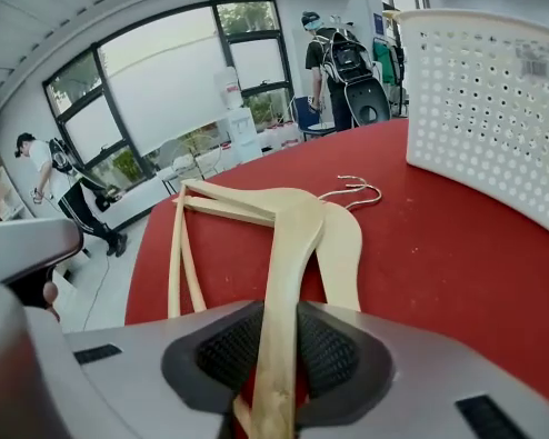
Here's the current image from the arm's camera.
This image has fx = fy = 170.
Which is more close to camera, the spot at pixel (431, 266) or the spot at pixel (299, 113)? Answer: the spot at pixel (431, 266)
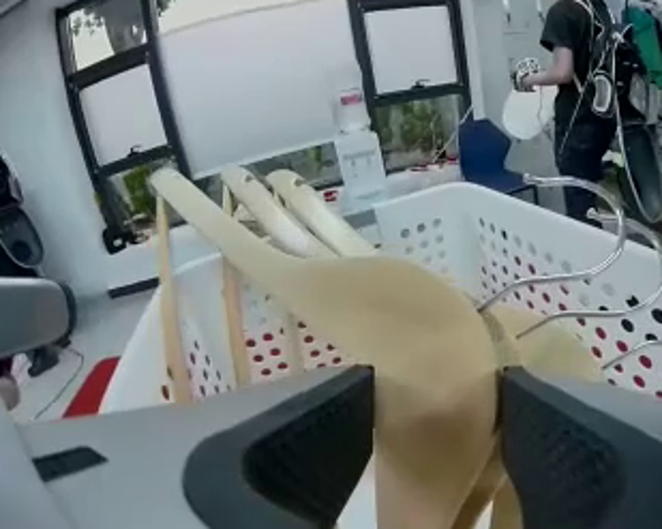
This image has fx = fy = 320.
Which is more close to camera, the spot at pixel (249, 144) or the spot at pixel (534, 1)? Answer: the spot at pixel (534, 1)
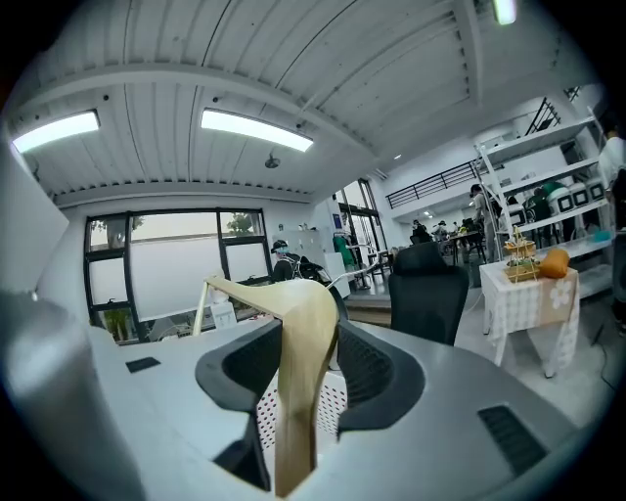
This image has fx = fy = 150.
Which is more close to camera, the spot at pixel (349, 181) or the spot at pixel (193, 262)? Answer: the spot at pixel (193, 262)
